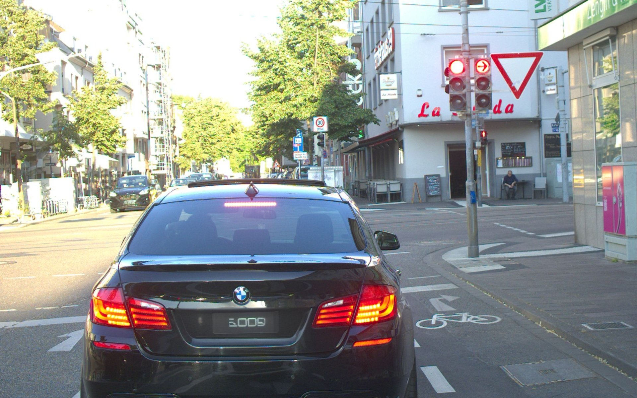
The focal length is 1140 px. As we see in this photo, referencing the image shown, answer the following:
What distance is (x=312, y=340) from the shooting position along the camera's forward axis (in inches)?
218

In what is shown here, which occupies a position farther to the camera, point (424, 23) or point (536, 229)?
point (424, 23)

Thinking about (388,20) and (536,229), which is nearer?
(536,229)

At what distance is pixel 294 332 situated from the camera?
563 cm

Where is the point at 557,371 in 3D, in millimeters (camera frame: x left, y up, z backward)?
(-1746, -1276, -8244)

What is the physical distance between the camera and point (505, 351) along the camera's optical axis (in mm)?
9268

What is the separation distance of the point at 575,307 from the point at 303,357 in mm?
6320

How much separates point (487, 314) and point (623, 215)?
192 inches

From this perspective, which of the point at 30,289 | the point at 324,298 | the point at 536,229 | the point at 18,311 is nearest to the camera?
the point at 324,298

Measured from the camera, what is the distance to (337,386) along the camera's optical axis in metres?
5.51

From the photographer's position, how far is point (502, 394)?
25.1 ft

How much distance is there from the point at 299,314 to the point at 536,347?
4311 mm

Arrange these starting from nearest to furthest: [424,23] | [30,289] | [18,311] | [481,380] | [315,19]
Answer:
[481,380], [18,311], [30,289], [424,23], [315,19]

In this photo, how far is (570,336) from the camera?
9.60m

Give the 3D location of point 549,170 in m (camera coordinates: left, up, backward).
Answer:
(-9.63, 1.02, -46.99)

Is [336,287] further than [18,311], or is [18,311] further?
[18,311]

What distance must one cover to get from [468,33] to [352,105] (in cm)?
626

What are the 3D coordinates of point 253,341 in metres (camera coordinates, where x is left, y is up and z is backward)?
(0.31, -0.71, -5.58)

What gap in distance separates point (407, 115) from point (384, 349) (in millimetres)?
43444

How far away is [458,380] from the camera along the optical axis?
27.1 feet

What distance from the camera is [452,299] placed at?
12789 mm

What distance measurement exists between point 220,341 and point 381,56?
2272 inches

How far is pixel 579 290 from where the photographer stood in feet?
41.7
